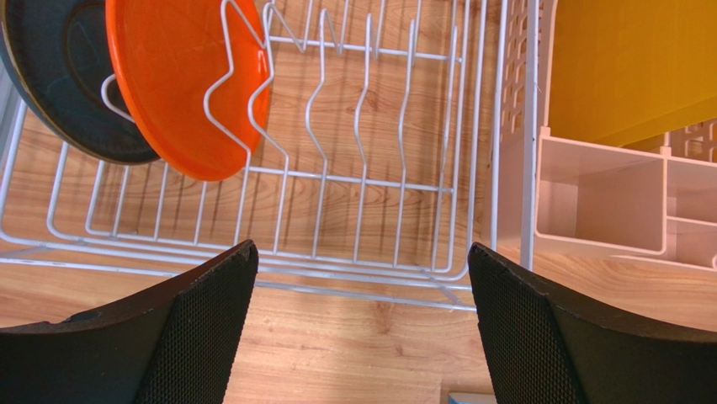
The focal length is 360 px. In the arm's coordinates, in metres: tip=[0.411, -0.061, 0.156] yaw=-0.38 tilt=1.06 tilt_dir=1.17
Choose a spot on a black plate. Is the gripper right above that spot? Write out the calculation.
Black plate: pixel (53, 48)
Where the gripper would land: (354, 260)
Offset right in the picture ~ -0.175 m
Offset up in the picture ~ 0.112 m
Picture right, in the arm's axes = (cos(yaw), sin(yaw)) = (cos(-0.38), sin(-0.38)) = (0.929, -0.371)
Picture up, in the arm's axes = (-sin(yaw), cos(yaw)) = (0.371, 0.929)
Move = offset right * picture right + offset up * picture up = -0.175 * (0.929, -0.371) + 0.112 * (0.371, 0.929) = (-0.121, 0.169) m
New position = tip + move = (0.411, -0.061) + (-0.121, 0.169) = (0.290, 0.108) m
Distance to move = sqrt((-0.121)**2 + 0.169**2) = 0.208 m
Lined up (within 0.02 m)? 0.208 >= 0.02, so no
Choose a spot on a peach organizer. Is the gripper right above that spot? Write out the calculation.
Peach organizer: pixel (626, 198)
Where the gripper would land: (354, 260)
Offset right in the picture ~ 0.190 m
Offset up in the picture ~ 0.045 m
Picture right, in the arm's axes = (cos(yaw), sin(yaw)) = (cos(-0.38), sin(-0.38)) = (0.929, -0.371)
Picture up, in the arm's axes = (-sin(yaw), cos(yaw)) = (0.371, 0.929)
Move = offset right * picture right + offset up * picture up = 0.190 * (0.929, -0.371) + 0.045 * (0.371, 0.929) = (0.193, -0.029) m
New position = tip + move = (0.411, -0.061) + (0.193, -0.029) = (0.604, -0.090) m
Distance to move = sqrt(0.193**2 + (-0.029)**2) = 0.195 m
Lined up (within 0.02 m)? 0.195 >= 0.02, so no
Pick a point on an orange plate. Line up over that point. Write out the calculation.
Orange plate: pixel (167, 50)
Where the gripper would land: (354, 260)
Offset right in the picture ~ -0.110 m
Offset up in the picture ~ 0.112 m
Picture right, in the arm's axes = (cos(yaw), sin(yaw)) = (cos(-0.38), sin(-0.38)) = (0.929, -0.371)
Picture up, in the arm's axes = (-sin(yaw), cos(yaw)) = (0.371, 0.929)
Move = offset right * picture right + offset up * picture up = -0.110 * (0.929, -0.371) + 0.112 * (0.371, 0.929) = (-0.061, 0.145) m
New position = tip + move = (0.411, -0.061) + (-0.061, 0.145) = (0.350, 0.084) m
Distance to move = sqrt((-0.061)**2 + 0.145**2) = 0.157 m
Lined up already (within 0.02 m)? 0.157 >= 0.02, so no
